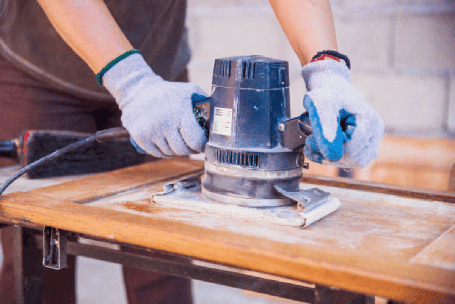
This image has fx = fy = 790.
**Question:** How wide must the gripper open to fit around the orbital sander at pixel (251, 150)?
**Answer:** Looks like 22.0 centimeters.

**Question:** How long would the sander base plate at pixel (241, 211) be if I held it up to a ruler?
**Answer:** About 24.8 centimeters, I think.

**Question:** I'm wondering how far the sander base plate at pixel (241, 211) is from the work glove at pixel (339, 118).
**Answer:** About 17.9 centimeters apart.

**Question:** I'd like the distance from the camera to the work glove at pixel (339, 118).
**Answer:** It's about 102.3 centimeters away.

